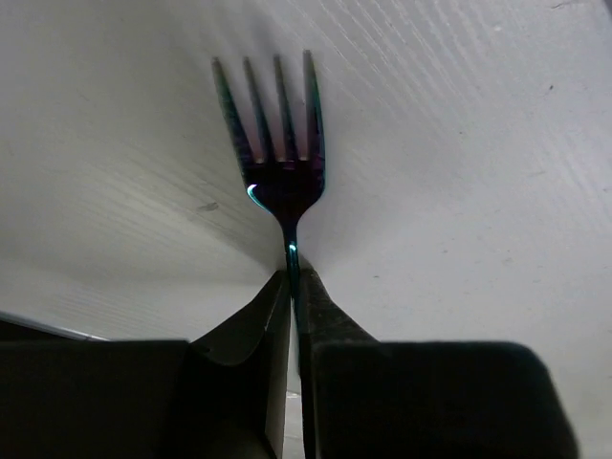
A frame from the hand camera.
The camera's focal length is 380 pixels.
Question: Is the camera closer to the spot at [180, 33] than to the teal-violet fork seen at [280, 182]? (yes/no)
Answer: yes

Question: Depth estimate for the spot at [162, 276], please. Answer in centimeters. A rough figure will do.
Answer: 14 centimeters

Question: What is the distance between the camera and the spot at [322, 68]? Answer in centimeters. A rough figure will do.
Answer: 8 centimeters

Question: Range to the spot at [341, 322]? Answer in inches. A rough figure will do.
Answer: 4 inches

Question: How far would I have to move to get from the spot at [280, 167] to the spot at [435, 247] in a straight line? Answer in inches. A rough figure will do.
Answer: 3 inches

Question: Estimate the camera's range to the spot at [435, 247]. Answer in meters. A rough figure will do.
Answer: 0.14 meters

